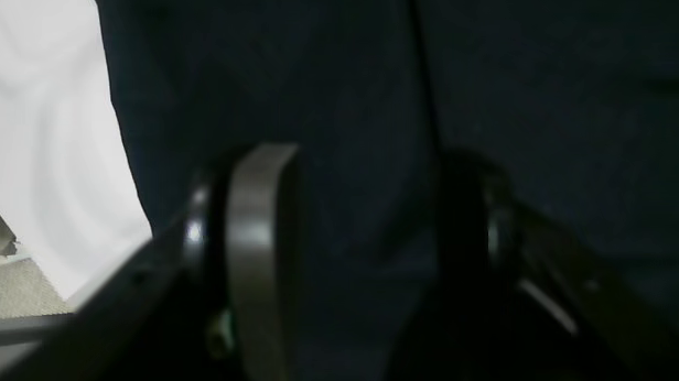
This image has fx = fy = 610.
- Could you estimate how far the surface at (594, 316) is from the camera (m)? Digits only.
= 0.071
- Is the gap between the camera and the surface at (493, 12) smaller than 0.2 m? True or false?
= False.
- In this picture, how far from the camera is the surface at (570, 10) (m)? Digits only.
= 0.267
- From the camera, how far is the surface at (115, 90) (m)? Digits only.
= 0.334
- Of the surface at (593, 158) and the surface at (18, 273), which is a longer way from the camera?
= surface at (18, 273)
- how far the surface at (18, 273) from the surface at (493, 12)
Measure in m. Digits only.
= 1.294
